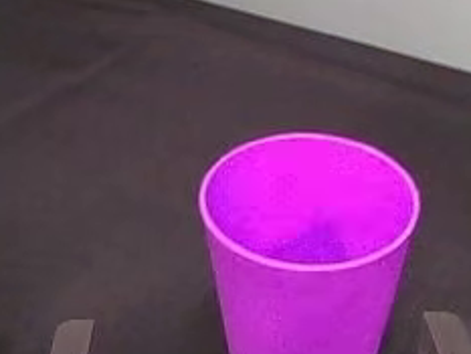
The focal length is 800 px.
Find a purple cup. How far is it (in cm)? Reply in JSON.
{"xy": [310, 217], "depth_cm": 27.0}
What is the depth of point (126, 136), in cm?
40.9
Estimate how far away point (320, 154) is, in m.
0.259
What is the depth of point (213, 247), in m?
0.224
